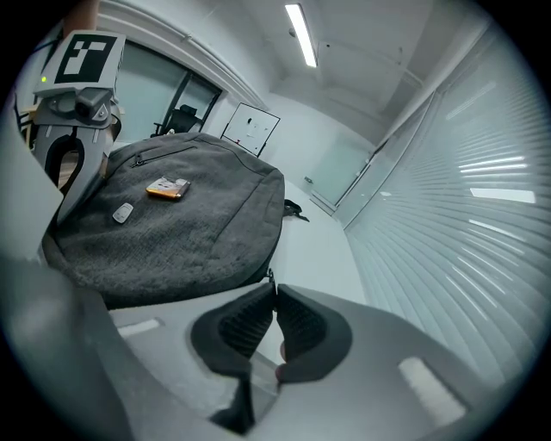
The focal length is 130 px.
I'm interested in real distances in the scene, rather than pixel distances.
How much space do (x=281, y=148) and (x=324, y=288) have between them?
3369mm

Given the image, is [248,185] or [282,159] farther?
[282,159]

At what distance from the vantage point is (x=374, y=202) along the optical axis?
69.8cm

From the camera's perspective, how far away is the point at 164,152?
18.1 centimetres

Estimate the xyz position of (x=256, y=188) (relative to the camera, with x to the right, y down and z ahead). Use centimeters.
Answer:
(-4.5, -6.9, 27.5)

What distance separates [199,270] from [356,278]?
39.4 centimetres

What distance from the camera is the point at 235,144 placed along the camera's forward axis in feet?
8.94

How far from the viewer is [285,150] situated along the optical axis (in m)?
2.97

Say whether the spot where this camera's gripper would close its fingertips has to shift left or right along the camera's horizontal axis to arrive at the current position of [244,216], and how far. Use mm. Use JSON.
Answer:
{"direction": "left", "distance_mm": 38}

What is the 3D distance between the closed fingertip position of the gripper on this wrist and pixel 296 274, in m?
0.11

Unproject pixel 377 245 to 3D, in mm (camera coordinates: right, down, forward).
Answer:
(374, 96, 408)

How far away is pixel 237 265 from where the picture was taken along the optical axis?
0.10 metres

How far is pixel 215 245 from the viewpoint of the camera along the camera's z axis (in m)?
0.12

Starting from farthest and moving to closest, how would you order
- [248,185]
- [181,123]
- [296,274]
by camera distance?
[181,123], [248,185], [296,274]

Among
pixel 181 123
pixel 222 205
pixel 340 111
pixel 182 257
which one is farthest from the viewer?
pixel 340 111

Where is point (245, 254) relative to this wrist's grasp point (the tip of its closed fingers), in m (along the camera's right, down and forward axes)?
(-0.022, -0.021, 0.011)

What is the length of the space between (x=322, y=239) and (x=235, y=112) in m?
3.63

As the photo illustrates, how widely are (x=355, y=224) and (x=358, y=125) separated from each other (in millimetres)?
2908

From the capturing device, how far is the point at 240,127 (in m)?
2.59

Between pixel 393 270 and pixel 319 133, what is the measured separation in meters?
3.23

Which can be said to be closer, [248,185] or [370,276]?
[248,185]

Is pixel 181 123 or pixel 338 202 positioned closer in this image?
pixel 181 123

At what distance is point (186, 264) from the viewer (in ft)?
0.29

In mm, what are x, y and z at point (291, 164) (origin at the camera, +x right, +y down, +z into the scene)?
(355, -1349, 2976)

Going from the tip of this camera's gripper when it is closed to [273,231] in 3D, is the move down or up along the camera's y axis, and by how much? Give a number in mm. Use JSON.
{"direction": "up", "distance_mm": 39}

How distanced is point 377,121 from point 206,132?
4.01 meters

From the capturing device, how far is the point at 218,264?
0.325 feet
